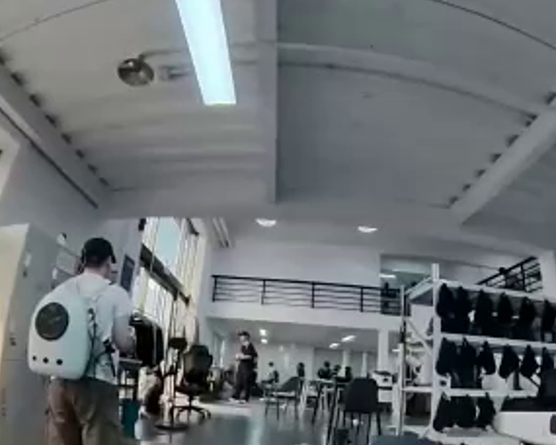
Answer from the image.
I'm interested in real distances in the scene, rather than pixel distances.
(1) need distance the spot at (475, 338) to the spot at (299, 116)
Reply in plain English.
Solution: Straight line: 7.1 feet.
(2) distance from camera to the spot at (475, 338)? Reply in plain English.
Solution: That's 6.5 feet.
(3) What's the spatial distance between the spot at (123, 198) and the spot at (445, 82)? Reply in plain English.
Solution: It comes to 10.3 feet.
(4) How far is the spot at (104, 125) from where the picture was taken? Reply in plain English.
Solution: The camera is 7.8 feet from the spot at (104, 125).
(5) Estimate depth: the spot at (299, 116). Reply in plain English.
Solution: Roughly 7.7 feet.
